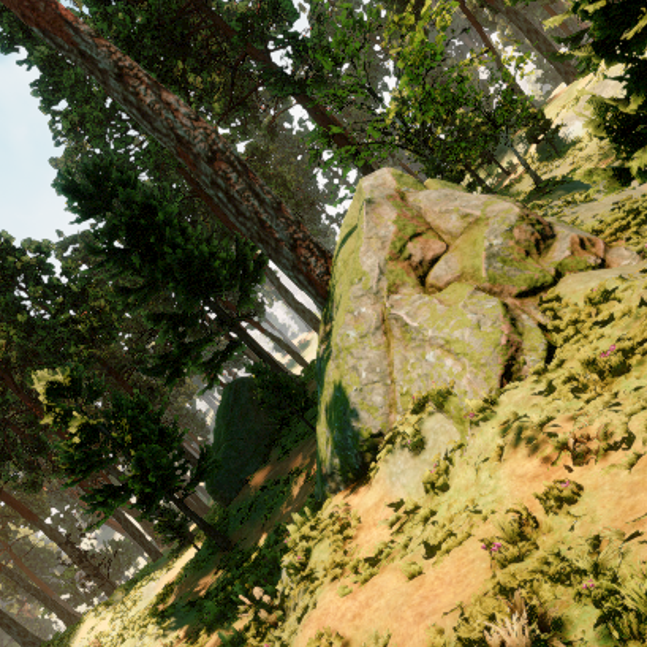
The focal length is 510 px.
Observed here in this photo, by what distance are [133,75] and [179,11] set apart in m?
12.3

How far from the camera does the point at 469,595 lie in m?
5.01

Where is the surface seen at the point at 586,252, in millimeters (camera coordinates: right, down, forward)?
(4715, -1194, 9655)

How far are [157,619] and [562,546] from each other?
13.9 m

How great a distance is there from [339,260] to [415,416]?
6.47 meters

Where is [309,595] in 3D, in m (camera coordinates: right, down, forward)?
(-0.23, 4.45, 7.71)

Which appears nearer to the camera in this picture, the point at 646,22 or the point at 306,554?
the point at 646,22

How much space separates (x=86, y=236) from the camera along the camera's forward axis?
55720 mm

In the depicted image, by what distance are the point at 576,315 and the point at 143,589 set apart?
26481mm

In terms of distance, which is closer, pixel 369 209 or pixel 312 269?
pixel 369 209

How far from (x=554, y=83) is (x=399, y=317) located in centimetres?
8916

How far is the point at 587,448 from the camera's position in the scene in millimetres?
5561

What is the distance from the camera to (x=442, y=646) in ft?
14.4

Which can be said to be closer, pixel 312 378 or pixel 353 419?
pixel 353 419

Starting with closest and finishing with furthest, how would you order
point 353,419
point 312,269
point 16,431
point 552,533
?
point 552,533 → point 353,419 → point 312,269 → point 16,431

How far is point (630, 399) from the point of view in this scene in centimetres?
593

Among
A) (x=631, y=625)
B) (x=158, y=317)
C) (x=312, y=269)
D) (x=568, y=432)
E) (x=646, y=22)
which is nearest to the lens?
(x=631, y=625)

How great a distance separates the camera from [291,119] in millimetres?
81352

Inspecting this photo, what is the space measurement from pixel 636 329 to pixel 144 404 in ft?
47.4

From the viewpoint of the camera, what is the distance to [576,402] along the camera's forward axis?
256 inches

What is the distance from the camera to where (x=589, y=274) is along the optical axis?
902 cm

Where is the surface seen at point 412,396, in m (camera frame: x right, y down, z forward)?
(1.60, 1.38, 9.21)

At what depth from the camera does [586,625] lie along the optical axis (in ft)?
11.7
